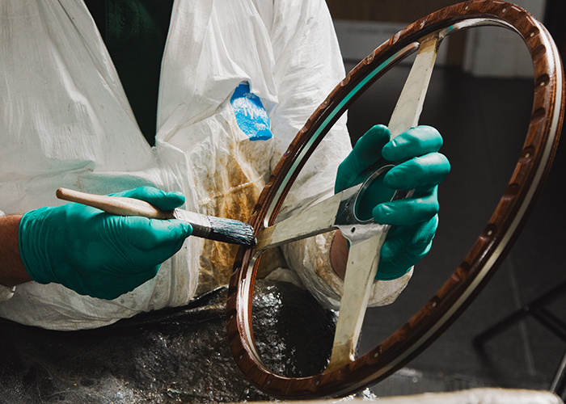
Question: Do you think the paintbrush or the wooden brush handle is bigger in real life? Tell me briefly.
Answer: The paintbrush, in real size.

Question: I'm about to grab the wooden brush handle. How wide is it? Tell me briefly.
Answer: Somewhere near 0.6 inches.

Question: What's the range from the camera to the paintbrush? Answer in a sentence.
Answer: I'd say 29.1 inches.

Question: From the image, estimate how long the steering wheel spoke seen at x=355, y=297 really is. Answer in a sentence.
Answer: I'd guess 4.8 inches.

